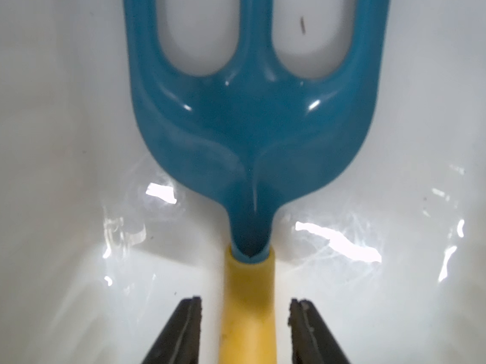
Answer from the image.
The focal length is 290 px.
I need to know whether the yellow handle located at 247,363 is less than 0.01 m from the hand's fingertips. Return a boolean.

False

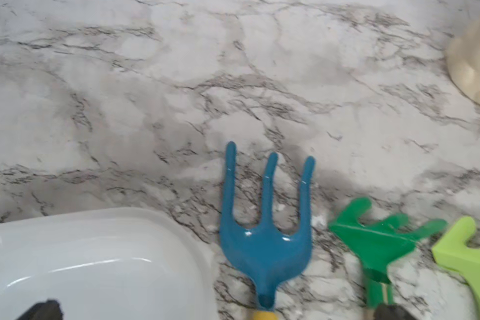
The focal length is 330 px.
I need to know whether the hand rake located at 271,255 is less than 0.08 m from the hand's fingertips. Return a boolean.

False

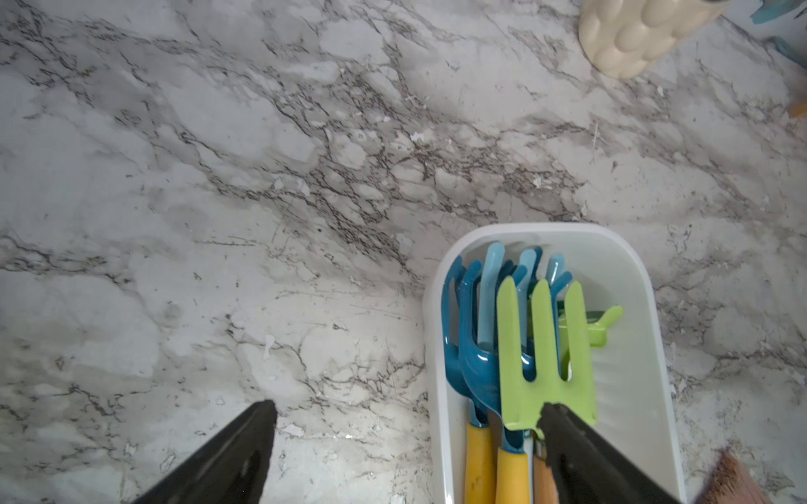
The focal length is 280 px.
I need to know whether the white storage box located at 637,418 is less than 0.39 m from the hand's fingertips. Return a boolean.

True

